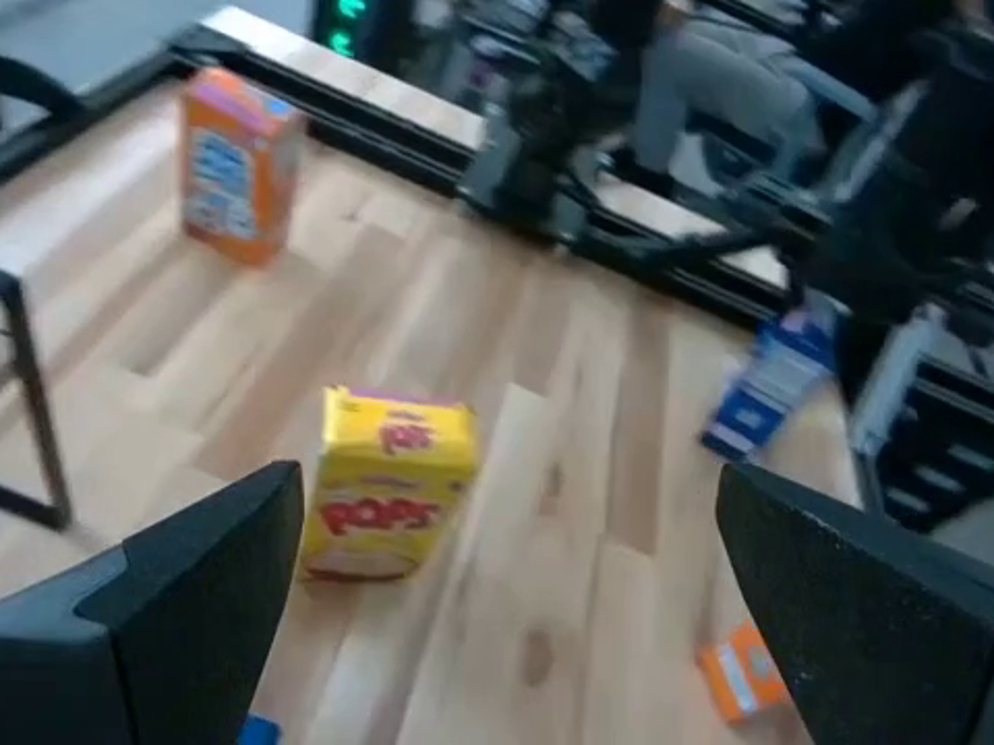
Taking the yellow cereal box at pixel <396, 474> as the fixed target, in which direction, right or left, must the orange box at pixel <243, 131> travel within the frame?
Right.
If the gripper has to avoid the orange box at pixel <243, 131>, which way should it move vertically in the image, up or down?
Down.
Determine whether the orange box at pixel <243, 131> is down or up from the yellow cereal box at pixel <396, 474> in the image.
Up.
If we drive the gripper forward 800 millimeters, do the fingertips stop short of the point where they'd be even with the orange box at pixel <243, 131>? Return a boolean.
False
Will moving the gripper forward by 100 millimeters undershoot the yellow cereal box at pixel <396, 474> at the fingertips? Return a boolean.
True
